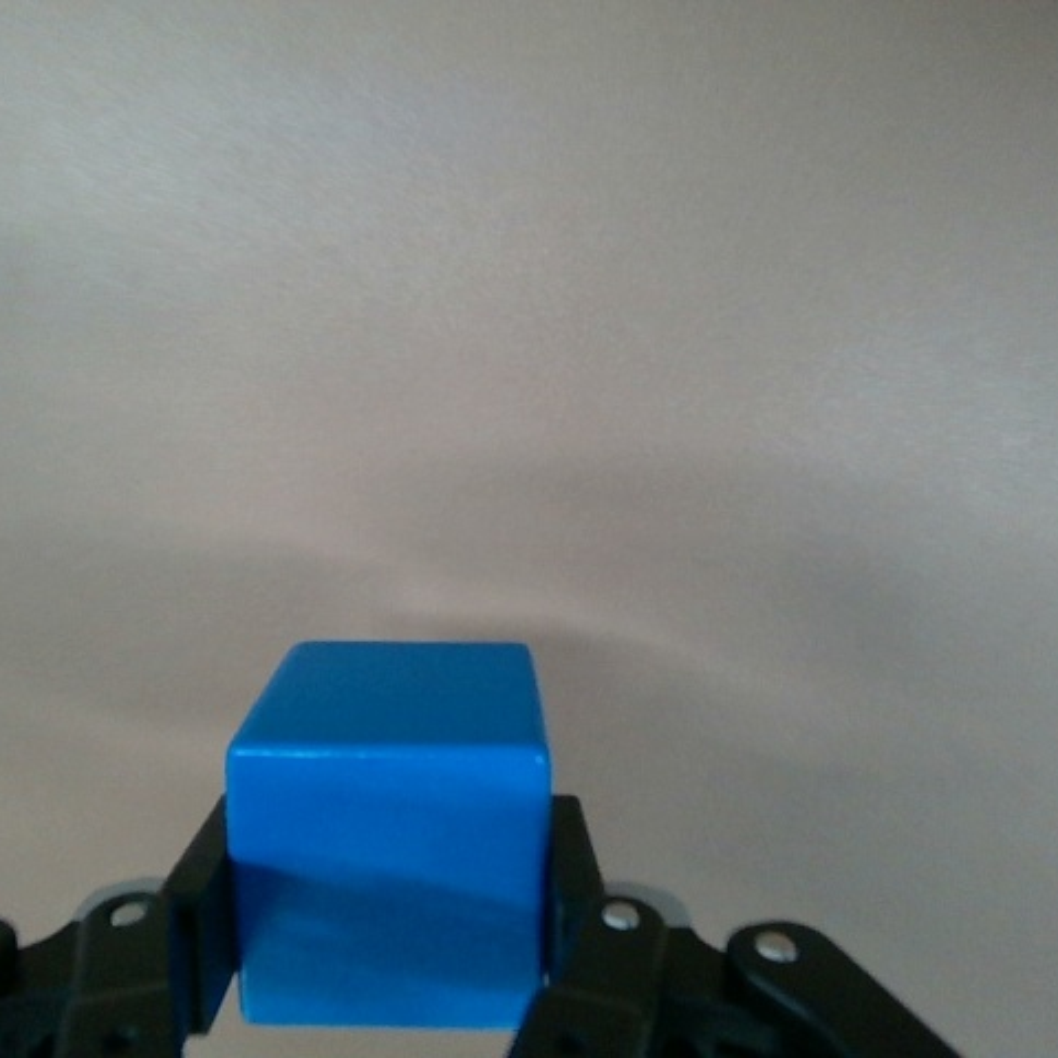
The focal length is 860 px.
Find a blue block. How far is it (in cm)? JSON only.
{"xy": [391, 787], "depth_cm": 12.6}
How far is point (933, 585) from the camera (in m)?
0.223
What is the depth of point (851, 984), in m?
0.100
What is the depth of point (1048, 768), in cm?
23.2
